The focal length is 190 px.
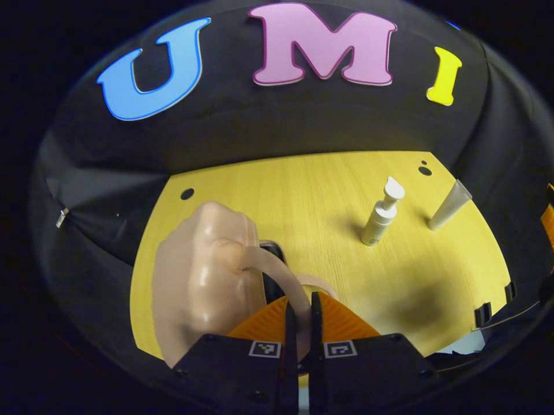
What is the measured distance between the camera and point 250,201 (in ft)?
1.621

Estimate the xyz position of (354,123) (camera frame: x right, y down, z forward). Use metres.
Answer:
(0.216, -0.284, 0.452)

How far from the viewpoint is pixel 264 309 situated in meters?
0.107

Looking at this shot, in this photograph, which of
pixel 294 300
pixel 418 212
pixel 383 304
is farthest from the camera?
pixel 418 212

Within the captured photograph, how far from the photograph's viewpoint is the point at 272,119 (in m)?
0.447

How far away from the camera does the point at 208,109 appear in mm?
393

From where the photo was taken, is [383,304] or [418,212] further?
[418,212]

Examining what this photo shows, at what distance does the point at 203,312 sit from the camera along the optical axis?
0.337 ft

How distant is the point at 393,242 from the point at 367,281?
0.125 meters

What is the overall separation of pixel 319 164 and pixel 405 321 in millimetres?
534

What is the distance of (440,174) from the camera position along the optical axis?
443 mm

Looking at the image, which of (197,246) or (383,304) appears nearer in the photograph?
(197,246)

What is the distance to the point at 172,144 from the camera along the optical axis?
19.19 inches

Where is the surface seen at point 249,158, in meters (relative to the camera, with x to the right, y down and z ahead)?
(-0.093, -0.180, 0.583)

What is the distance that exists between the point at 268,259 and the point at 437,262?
1.376 feet

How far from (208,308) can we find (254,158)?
541mm

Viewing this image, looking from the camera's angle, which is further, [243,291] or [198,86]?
[198,86]

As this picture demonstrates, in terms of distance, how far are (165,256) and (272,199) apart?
0.361 meters

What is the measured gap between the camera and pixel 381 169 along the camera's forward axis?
0.498 metres

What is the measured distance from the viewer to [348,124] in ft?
1.506

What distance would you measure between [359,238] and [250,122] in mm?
438

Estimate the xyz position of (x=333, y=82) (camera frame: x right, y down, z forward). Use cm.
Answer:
(12.3, -35.3, 33.9)

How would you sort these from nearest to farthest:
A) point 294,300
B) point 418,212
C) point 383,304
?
point 294,300
point 383,304
point 418,212
